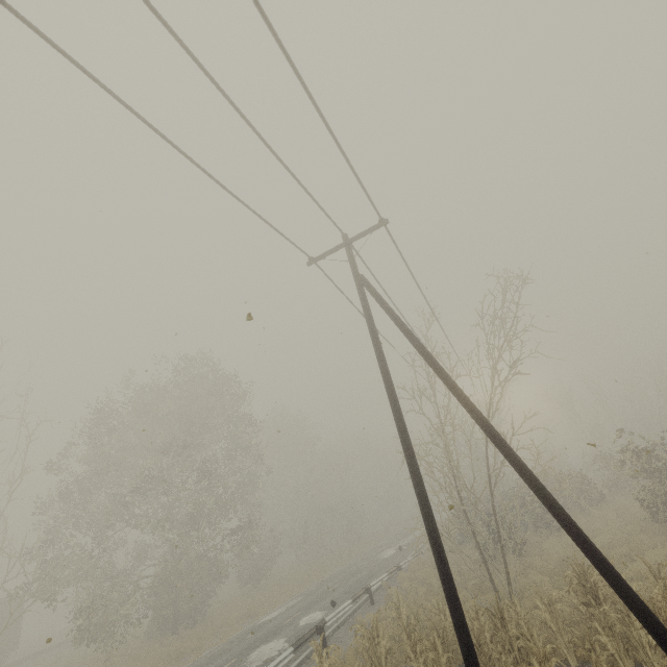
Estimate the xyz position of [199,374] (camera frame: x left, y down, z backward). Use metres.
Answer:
(10.90, 3.35, -27.14)

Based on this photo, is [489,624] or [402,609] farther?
[402,609]

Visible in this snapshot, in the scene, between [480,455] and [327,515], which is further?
[327,515]

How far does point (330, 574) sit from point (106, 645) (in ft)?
50.6

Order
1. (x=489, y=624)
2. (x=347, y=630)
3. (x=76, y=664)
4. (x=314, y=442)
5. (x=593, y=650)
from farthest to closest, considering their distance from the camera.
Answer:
1. (x=314, y=442)
2. (x=76, y=664)
3. (x=347, y=630)
4. (x=489, y=624)
5. (x=593, y=650)

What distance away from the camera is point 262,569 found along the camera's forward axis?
31.4m

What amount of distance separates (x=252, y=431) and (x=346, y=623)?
14.1m

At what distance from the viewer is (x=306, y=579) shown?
93.9 feet

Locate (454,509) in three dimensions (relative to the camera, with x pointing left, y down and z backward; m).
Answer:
(-4.72, 6.82, -12.95)

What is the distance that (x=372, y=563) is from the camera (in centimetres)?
2620

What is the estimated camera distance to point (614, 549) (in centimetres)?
1358

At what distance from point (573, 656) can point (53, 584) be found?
2487cm

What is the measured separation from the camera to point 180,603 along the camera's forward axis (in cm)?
2258

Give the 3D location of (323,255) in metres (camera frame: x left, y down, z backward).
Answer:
(0.32, -2.54, -10.91)

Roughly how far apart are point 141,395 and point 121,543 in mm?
11034

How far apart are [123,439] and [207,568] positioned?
38.6ft

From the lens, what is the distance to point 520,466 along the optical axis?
679cm

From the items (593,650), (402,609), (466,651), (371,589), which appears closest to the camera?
(466,651)

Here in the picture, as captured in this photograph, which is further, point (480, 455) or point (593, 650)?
point (480, 455)

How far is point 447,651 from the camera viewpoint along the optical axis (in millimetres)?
9133
